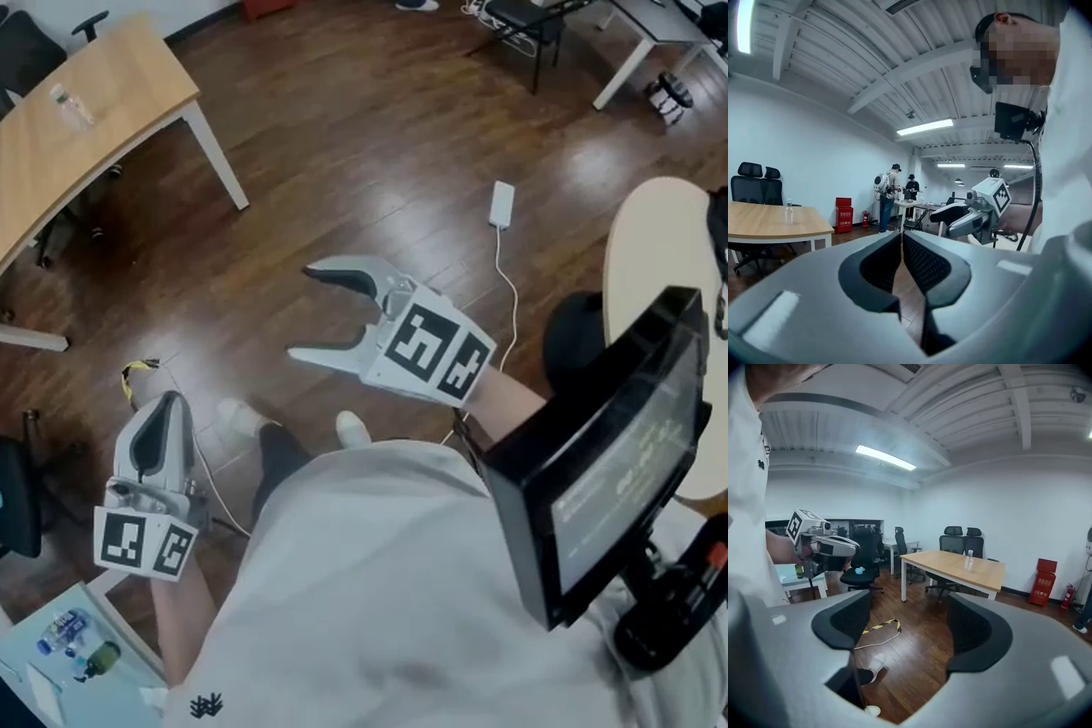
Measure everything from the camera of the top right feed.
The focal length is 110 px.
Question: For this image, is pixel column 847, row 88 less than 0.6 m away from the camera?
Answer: no

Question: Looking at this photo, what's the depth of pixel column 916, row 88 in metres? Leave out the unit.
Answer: 1.40

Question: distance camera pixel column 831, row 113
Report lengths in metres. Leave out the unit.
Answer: 1.42

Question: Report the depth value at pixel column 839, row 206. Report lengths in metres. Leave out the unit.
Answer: 1.74

